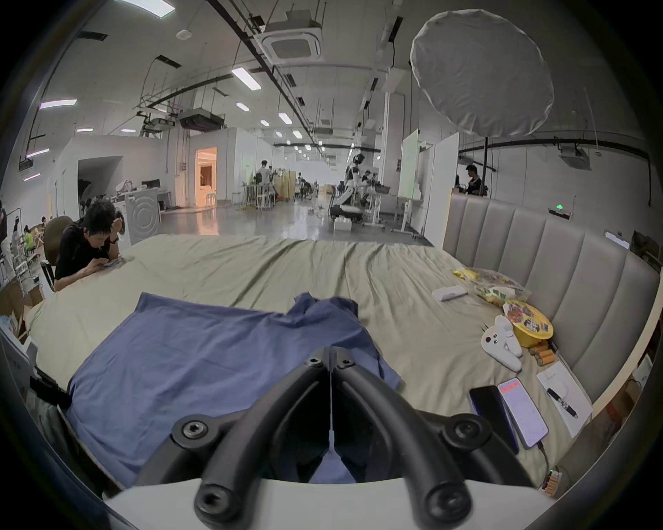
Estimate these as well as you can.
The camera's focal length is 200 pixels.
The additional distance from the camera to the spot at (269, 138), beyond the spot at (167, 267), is 5.8 meters.
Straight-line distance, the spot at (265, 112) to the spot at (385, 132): 4.6 meters.
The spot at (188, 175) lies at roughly 5.6 meters from the camera.
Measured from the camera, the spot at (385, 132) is 4.8 meters away.
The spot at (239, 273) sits 0.6 meters from the camera.
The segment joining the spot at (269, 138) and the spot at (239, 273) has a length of 7.9 meters.
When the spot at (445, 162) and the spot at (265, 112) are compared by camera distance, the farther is the spot at (265, 112).
